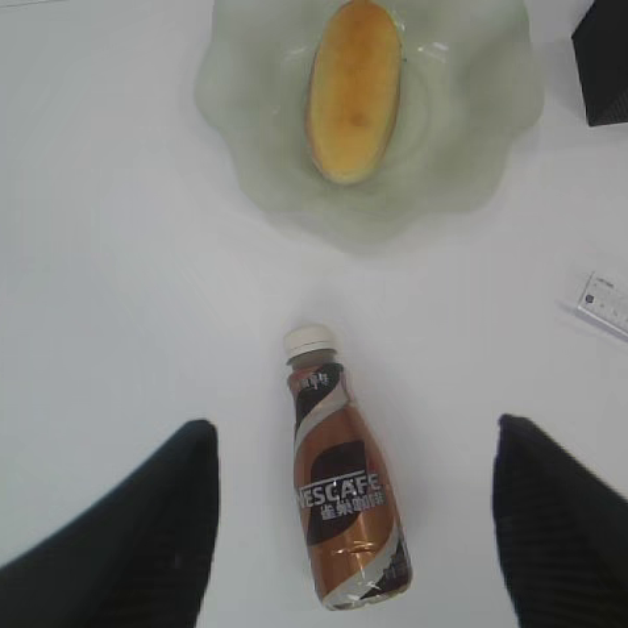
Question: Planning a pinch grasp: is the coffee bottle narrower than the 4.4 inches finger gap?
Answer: Yes

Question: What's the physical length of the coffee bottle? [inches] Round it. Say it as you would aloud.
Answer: Six inches

